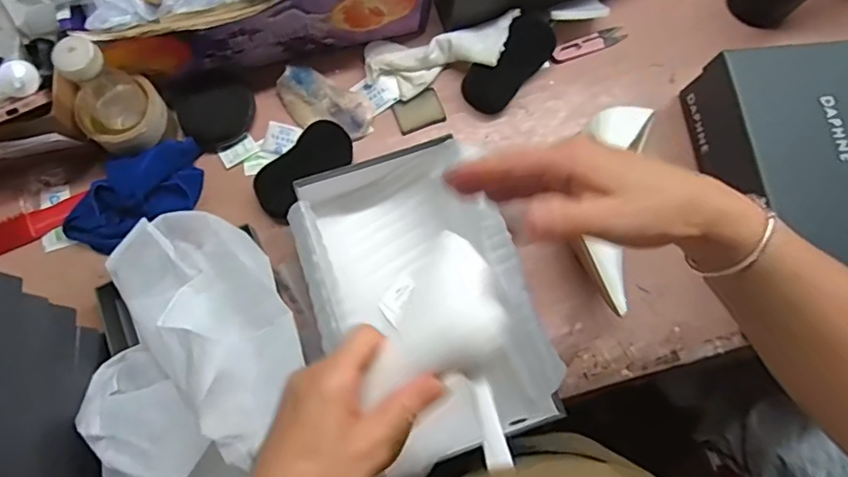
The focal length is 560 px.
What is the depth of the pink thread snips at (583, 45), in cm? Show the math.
Endpoints: (550, 61), (627, 34)
Real span ≈ 10.5 cm
Span in the image = √((627 − 550)² + (61 − 34)²) = 82 px
Distance = focal length × real span / span in the image = 560 × 10.5 / 82 = 71.7 cm
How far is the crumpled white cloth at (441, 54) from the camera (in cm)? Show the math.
Endpoints: (364, 50), (521, 13)
Real span ≈ 19.8 cm
Span in the image = √((521 − 364)² + (50 − 13)²) = 161 px
Distance = focal length × real span / span in the image = 560 × 19.8 / 161 = 68.9 cm
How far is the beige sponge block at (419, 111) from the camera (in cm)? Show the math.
Endpoints: (396, 121), (441, 102)
Real span ≈ 6.1 cm
Span in the image = √((441 − 396)² + (121 − 102)²) = 49 px
Distance = focal length × real span / span in the image = 560 × 6.1 / 49 = 69.7 cm
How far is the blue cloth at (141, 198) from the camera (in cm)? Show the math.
Endpoints: (62, 229), (201, 153)
Real span ≈ 18.3 cm
Span in the image = √((201 − 62)² + (229 − 153)²) = 158 px
Distance = focal length × real span / span in the image = 560 × 18.3 / 158 = 64.9 cm
